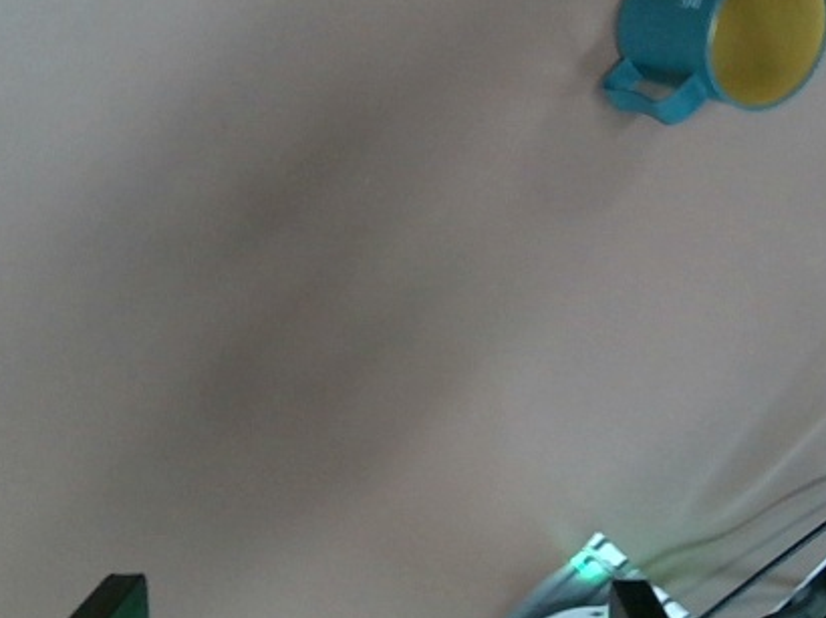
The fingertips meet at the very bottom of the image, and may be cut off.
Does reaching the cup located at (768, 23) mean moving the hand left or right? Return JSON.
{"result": "right"}
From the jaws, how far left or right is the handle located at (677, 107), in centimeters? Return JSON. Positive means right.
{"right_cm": 14.6}
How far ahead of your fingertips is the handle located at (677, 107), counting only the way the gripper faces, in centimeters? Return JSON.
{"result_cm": 27.9}
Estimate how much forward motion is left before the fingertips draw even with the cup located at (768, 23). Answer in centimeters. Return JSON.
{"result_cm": 30.1}
